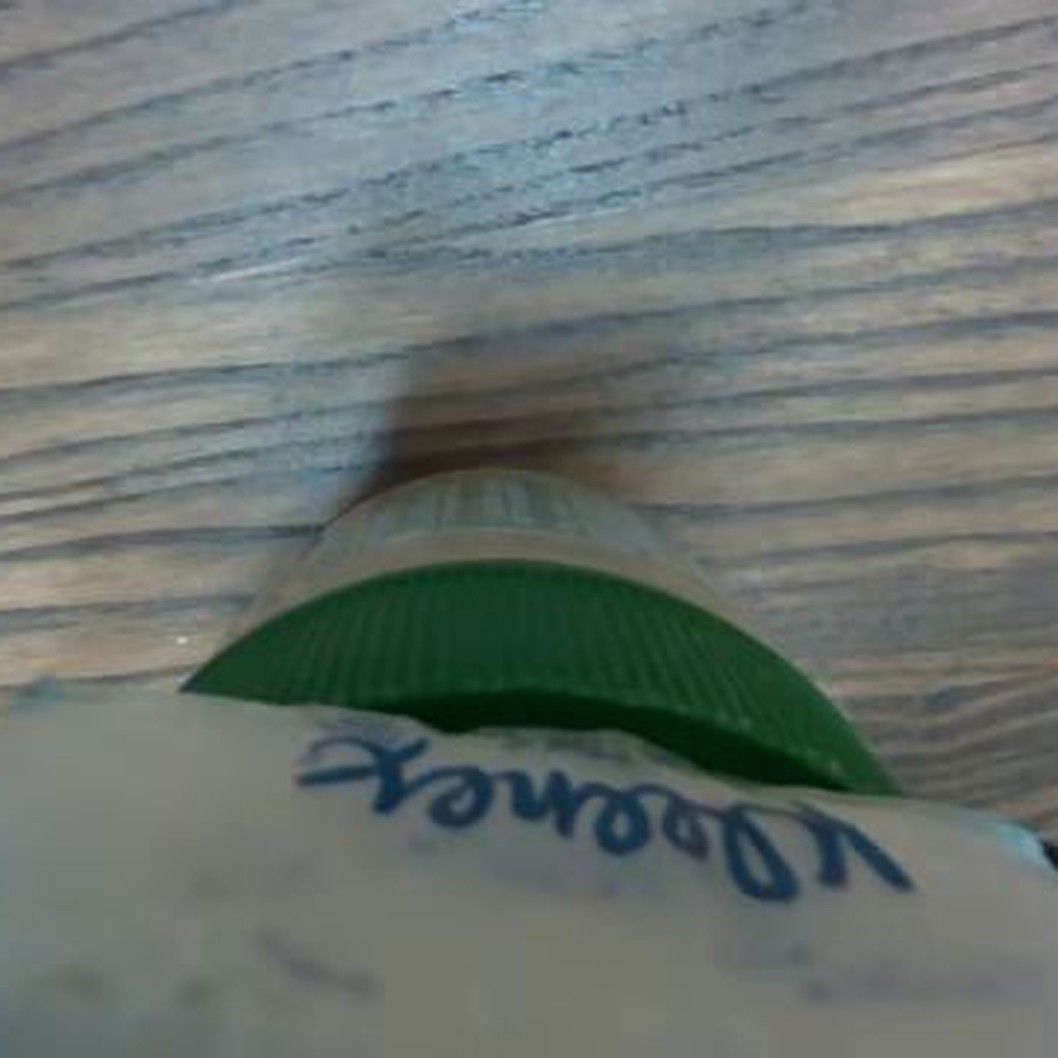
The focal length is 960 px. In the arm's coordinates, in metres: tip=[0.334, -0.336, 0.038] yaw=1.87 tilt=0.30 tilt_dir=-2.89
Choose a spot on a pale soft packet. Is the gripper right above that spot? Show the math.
Pale soft packet: at (421, 941)
Where the gripper would land: (470, 718)
Gap right in the picture ≈ -0.003 m
Gap up in the picture ≈ 0.019 m, ignoring height (the point only appears below the landing spot because of the viewpoint)
Picture right, in the arm's axes = (cos(yaw), sin(yaw)) = (cos(1.87), sin(1.87)) = (-0.295, 0.956)
Picture up, in the arm's axes = (-sin(yaw), cos(yaw)) = (-0.956, -0.295)
Move = gap right × picture right + gap up × picture up = -0.003 × (-0.295, 0.956) + 0.019 × (-0.956, -0.295) = (-0.017, -0.008) m
Goal = tip + move = (0.334, -0.336) + (-0.017, -0.008) = (0.317, -0.344) m
Distance to move = √((-0.017)² + (-0.008)²) = 0.019 m
Lined up (within 0.02 m)? 0.019 < 0.02, so yes
